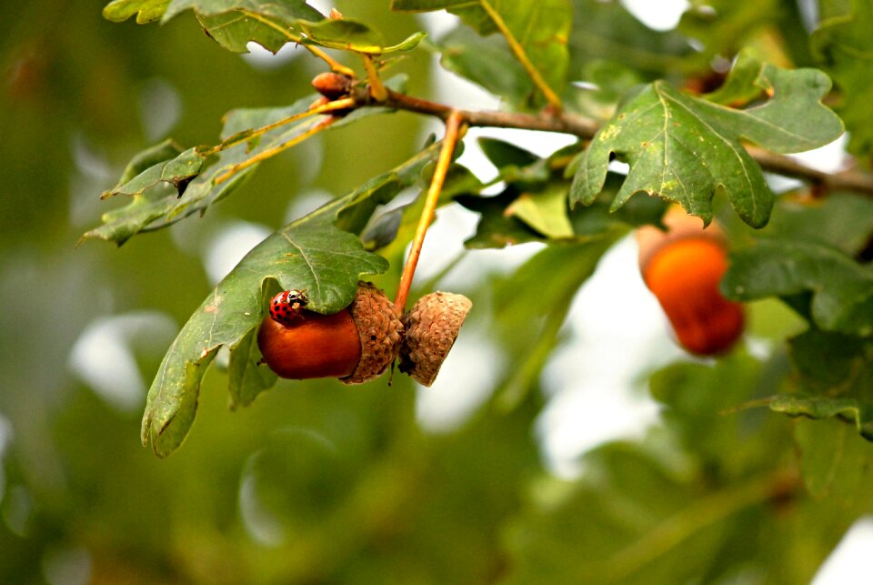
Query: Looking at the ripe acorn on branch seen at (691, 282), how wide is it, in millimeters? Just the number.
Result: 17
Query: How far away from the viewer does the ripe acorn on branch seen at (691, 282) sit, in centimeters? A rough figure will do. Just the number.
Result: 33
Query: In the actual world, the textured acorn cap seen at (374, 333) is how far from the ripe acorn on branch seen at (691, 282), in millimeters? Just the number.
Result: 107
